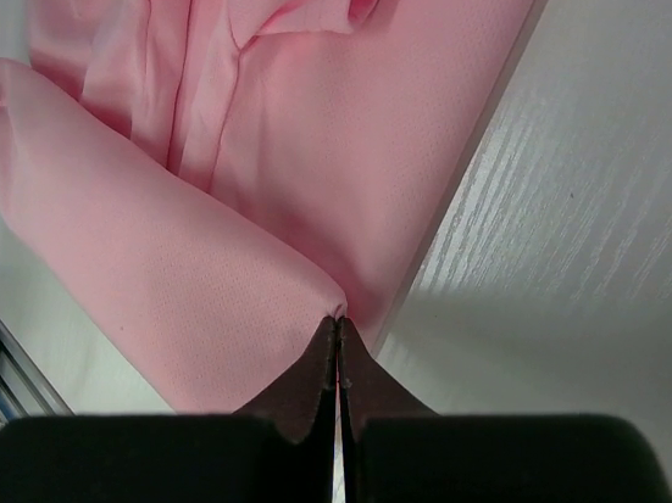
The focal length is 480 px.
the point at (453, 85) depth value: 13.4 cm
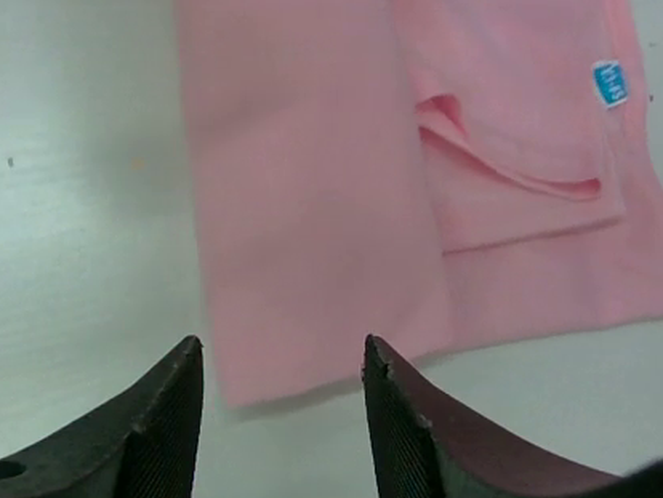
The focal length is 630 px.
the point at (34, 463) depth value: 7.6 cm
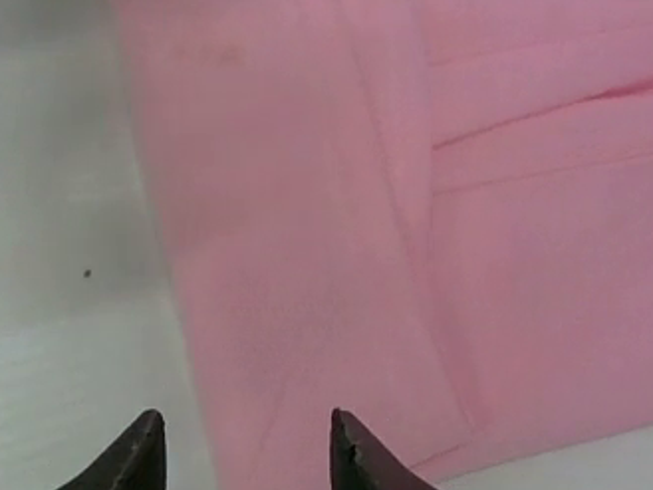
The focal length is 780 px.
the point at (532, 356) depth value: 25.6 cm
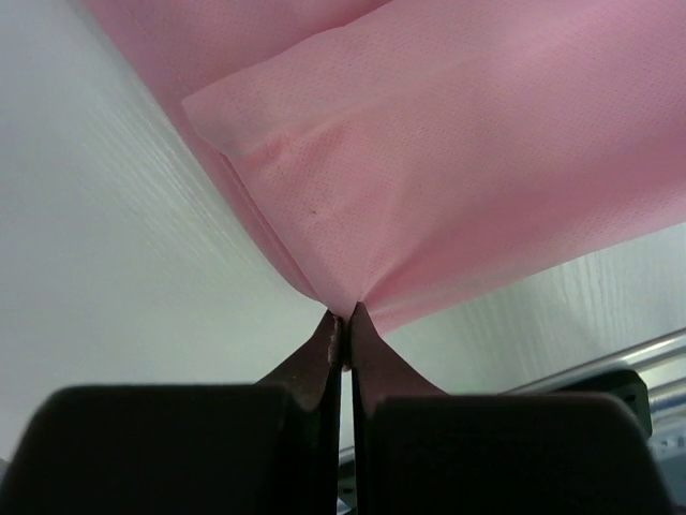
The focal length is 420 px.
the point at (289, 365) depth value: 9.0 cm
